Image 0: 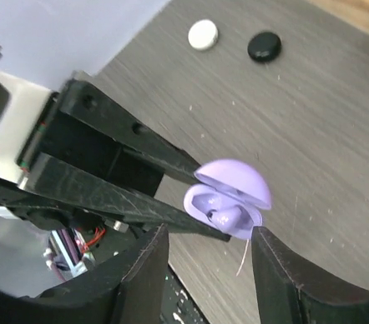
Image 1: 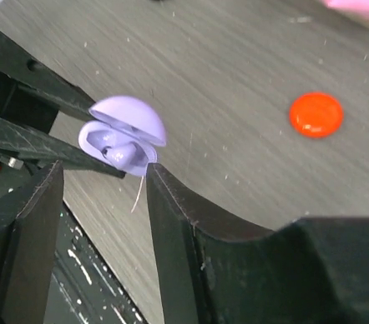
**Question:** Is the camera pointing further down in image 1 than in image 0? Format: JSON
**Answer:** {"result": "yes"}

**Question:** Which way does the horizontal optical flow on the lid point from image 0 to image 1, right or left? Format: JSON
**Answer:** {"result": "left"}

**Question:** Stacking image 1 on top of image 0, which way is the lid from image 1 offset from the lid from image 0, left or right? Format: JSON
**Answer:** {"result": "left"}

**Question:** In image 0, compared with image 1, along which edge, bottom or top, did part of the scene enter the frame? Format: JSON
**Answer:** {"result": "top"}

